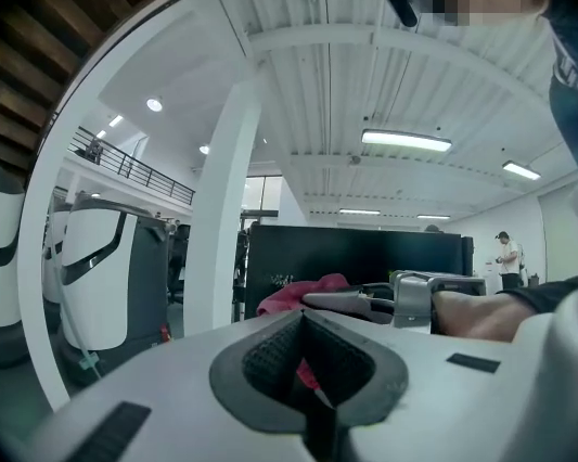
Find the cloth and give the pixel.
(302,292)

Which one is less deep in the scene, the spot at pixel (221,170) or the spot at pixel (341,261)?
The spot at pixel (341,261)

